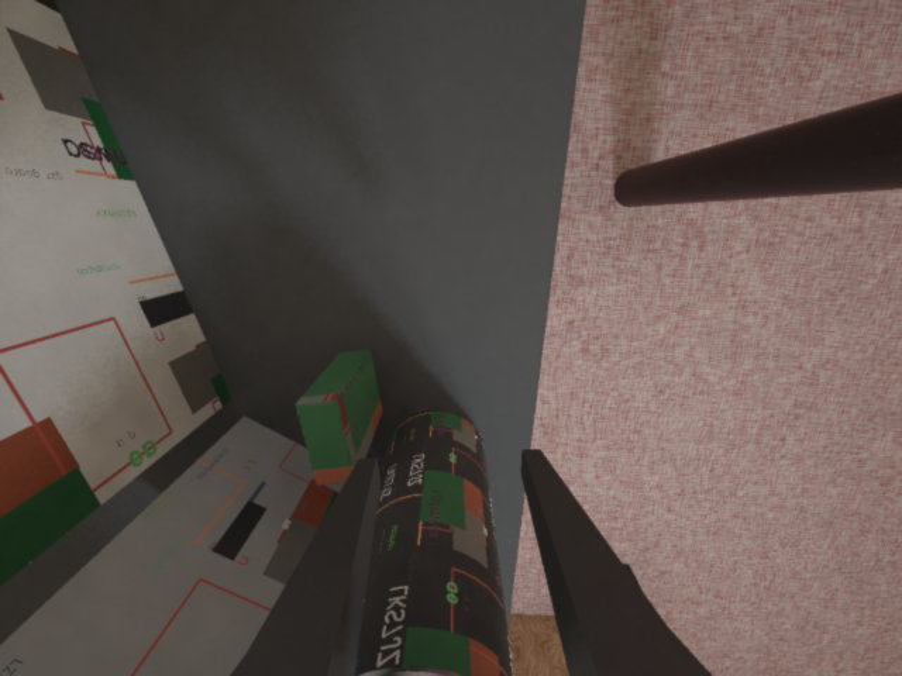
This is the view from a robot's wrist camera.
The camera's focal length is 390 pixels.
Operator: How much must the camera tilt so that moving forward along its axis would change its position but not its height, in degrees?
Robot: 73°
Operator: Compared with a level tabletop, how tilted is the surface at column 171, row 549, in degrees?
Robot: 90°
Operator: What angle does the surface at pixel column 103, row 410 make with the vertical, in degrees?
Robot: 0°
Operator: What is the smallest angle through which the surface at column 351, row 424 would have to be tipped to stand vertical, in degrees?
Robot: 0°
